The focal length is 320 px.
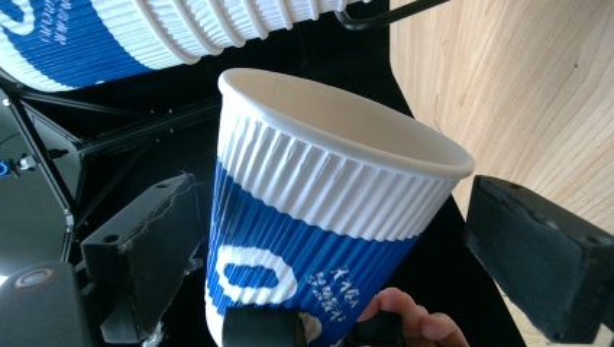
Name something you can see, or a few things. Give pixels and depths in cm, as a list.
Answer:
- cup [312, 217]: 6.4 cm

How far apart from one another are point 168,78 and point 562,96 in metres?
1.520

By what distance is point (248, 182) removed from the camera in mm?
67

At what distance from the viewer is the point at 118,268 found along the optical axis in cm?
7.0

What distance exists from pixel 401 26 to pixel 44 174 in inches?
63.34

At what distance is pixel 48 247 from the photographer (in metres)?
1.411

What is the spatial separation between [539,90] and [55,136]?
1.876 meters

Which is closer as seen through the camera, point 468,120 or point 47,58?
point 47,58

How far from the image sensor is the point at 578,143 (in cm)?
20.4

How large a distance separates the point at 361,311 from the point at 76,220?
5.691 ft

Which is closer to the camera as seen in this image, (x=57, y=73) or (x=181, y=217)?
(x=181, y=217)

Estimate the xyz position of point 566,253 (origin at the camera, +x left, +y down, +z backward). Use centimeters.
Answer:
(-6.1, 1.8, -7.2)

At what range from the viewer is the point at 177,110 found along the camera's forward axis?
1.515 metres

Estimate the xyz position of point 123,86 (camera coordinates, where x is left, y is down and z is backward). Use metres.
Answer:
(0.843, -0.410, -1.450)

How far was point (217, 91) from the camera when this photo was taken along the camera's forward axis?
4.950ft

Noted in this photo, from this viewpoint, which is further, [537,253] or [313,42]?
[313,42]

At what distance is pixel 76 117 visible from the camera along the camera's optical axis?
4.969ft

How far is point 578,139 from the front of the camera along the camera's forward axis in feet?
0.664
